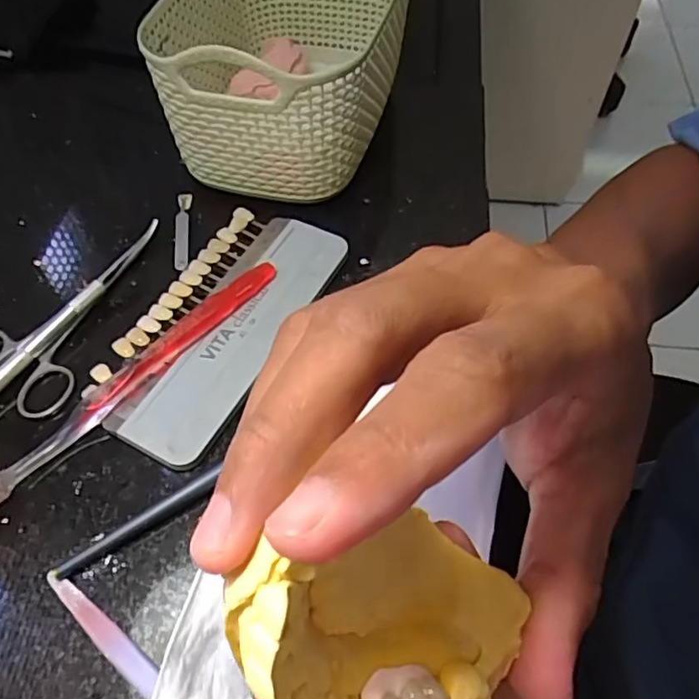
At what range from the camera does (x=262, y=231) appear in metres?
0.324

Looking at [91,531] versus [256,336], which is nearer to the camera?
[91,531]

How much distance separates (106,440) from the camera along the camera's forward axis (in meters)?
0.254

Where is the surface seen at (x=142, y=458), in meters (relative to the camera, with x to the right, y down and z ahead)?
(-0.090, 0.047, 0.251)

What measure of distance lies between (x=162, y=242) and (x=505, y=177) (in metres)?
1.153

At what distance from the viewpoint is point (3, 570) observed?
0.732ft

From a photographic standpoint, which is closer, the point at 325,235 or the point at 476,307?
the point at 476,307

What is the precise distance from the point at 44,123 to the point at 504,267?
37.5 cm

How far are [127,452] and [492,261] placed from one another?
0.601 feet

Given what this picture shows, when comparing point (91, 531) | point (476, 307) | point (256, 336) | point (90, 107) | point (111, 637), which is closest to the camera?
point (476, 307)

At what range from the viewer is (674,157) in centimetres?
34.5

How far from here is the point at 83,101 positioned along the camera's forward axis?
1.309 feet

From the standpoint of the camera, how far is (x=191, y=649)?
0.207 meters

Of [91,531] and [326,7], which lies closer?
[91,531]

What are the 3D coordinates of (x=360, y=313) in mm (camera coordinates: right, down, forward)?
(2, -7, 114)

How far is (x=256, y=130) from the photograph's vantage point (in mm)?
295

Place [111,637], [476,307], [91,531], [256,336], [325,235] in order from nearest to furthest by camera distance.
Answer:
[476,307]
[111,637]
[91,531]
[256,336]
[325,235]

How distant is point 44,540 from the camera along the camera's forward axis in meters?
0.230

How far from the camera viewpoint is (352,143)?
0.313 meters

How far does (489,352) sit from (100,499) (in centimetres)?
19.7

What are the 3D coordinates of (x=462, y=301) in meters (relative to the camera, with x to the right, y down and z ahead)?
(0.023, -0.010, 0.129)

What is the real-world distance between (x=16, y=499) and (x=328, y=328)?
198 millimetres

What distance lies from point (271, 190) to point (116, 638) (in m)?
0.231
